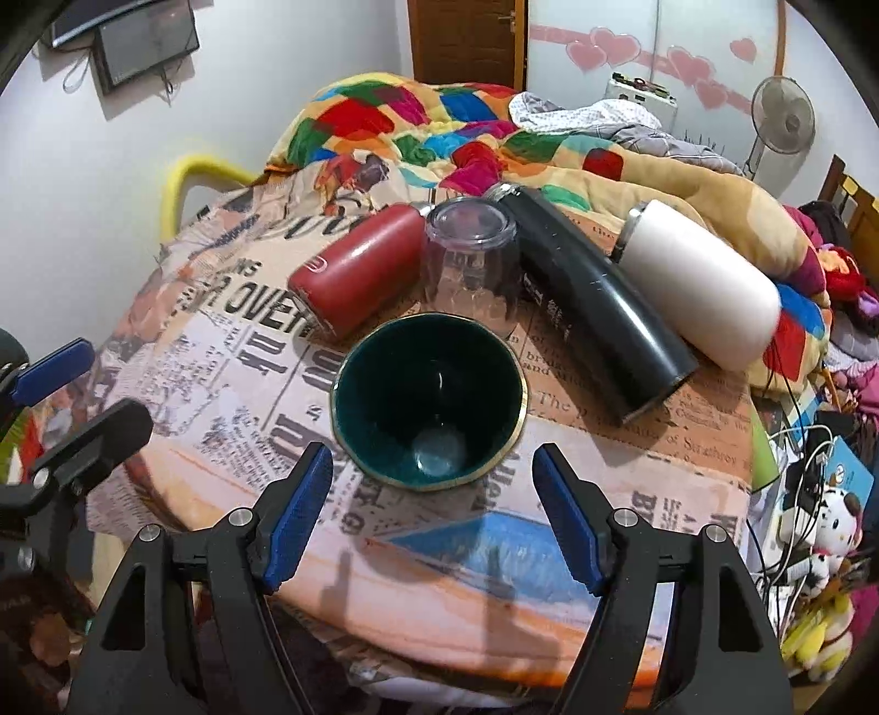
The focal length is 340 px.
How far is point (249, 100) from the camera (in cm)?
101.1
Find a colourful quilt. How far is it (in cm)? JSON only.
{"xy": [417, 121], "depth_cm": 66.9}
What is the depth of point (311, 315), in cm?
21.8
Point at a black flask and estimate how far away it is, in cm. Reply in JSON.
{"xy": [593, 308], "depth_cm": 18.1}
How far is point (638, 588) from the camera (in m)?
0.04
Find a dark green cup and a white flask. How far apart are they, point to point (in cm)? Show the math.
Dark green cup: at (428, 401), depth ≈ 17.8 cm
White flask: at (697, 286), depth ≈ 17.3 cm
Offset across the image ≈ 19.7 cm
Depth offset = 17.8 − 17.3 = 0.5 cm
Total distance = √(offset across the image² + depth offset²) = √(19.7² + 0.5²) = 19.7 cm
